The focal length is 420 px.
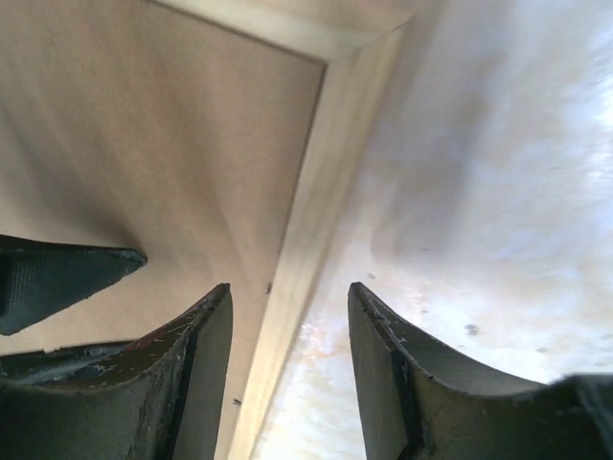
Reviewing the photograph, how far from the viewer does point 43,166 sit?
0.189 meters

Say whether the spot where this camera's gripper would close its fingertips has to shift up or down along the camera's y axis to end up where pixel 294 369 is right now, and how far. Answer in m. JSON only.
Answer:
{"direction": "down", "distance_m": 0.055}

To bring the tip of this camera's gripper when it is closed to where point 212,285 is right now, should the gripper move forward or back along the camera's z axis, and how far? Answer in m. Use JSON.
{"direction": "forward", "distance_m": 0.049}

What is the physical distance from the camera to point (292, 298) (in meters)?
0.187

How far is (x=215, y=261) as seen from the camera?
185mm

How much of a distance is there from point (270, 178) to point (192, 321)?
0.197 ft

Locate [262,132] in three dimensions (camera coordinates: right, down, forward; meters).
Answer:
(-0.014, -0.031, 0.133)

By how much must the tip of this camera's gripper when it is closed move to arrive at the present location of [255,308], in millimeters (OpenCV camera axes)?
(-19, 16, 49)

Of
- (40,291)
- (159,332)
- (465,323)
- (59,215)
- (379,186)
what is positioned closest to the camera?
(159,332)

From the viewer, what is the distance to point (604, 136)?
0.353ft

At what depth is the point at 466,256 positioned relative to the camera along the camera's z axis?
0.474 feet

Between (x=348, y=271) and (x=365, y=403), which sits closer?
(x=365, y=403)

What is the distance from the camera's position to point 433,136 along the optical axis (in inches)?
4.89

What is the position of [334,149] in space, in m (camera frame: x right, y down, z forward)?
(0.009, -0.025, 0.133)

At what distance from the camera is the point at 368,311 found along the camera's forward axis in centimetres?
11.3

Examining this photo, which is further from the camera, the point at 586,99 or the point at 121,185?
the point at 121,185

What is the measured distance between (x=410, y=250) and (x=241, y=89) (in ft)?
0.265

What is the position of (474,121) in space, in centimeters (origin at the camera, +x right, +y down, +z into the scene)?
(4.8, -3.1, 11.7)

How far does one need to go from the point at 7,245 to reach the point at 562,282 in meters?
0.211

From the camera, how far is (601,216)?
0.393 feet

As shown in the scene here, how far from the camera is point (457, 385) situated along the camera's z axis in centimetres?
6.3

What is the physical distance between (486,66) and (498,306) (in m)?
0.086

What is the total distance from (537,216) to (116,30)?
143 mm

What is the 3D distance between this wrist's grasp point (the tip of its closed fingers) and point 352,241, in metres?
0.031

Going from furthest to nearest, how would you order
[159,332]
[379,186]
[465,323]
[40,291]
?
[40,291] > [465,323] > [379,186] > [159,332]

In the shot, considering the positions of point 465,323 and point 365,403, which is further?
point 465,323

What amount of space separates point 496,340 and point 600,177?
75 millimetres
